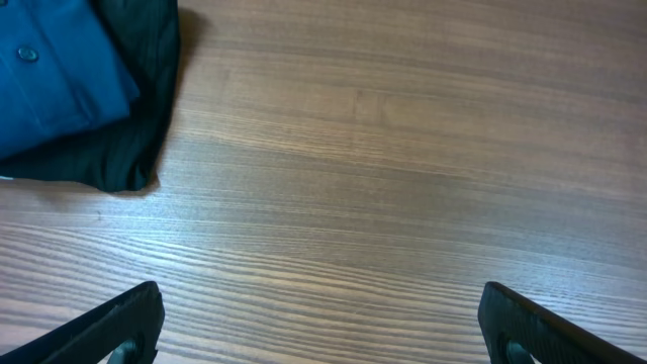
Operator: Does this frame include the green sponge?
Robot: no
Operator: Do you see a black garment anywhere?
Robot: yes
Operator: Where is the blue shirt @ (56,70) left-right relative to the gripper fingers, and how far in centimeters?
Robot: left 23.3 cm
